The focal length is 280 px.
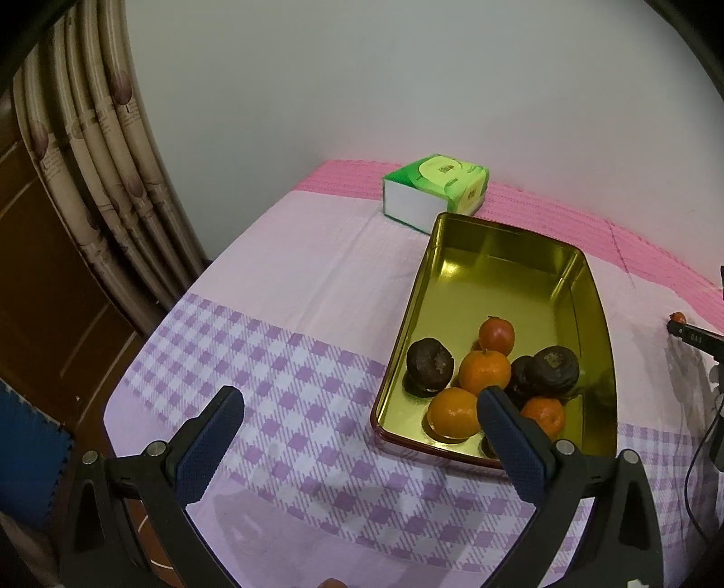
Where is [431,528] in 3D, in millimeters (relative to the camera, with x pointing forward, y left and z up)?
(140, -47, -149)

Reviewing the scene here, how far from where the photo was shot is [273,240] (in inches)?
13.71

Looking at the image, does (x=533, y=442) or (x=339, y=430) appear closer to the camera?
(x=533, y=442)

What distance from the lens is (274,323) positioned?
259mm

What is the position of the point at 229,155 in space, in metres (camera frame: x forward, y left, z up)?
(0.599, 0.350, 0.404)

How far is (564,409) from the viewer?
7.04 inches

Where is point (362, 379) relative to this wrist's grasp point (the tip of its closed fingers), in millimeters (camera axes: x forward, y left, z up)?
(85, -1, -22)

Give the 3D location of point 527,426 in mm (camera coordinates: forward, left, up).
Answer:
(74, -55, -39)

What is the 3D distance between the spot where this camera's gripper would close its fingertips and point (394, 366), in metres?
0.052

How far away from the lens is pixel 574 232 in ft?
1.088

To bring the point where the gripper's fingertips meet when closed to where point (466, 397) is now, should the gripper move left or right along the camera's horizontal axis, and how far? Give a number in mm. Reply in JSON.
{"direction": "right", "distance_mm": 71}

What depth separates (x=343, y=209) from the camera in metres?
0.383

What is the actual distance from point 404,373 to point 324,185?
0.360 m

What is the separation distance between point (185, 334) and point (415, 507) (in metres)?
0.272

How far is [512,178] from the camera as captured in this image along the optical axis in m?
0.404

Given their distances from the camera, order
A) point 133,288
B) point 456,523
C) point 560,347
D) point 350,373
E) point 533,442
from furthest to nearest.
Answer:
1. point 133,288
2. point 350,373
3. point 560,347
4. point 456,523
5. point 533,442

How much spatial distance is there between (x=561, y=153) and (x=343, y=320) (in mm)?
451

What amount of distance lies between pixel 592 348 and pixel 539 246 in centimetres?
12.7

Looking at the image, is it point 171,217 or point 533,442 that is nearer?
point 533,442

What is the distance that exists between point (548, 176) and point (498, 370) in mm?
405

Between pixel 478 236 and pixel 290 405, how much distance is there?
0.839ft

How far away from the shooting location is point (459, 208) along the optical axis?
0.996 feet

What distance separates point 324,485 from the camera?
16.5cm

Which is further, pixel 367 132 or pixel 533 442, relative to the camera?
pixel 367 132

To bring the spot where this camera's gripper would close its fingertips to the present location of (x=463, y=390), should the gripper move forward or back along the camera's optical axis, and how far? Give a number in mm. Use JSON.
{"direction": "forward", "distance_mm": 46}

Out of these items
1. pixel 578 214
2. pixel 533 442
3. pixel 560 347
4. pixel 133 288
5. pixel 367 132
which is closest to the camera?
pixel 533 442

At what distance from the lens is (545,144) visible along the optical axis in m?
0.329
